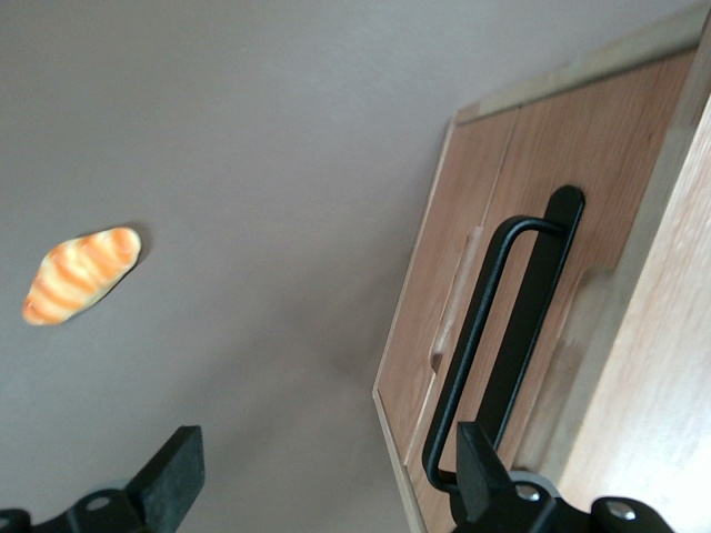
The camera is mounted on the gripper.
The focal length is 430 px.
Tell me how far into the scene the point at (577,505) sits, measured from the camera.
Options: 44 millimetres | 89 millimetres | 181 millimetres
181 millimetres
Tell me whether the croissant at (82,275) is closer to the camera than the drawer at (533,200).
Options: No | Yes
No
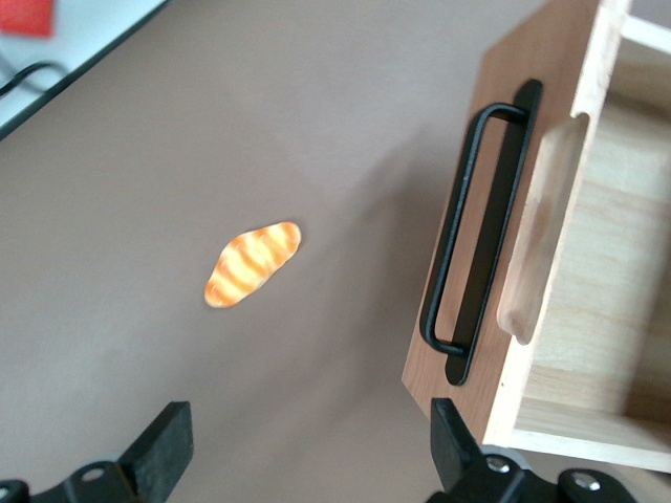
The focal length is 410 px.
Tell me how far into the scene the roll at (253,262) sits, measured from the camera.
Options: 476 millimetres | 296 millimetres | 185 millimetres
476 millimetres
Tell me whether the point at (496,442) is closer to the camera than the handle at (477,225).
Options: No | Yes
Yes
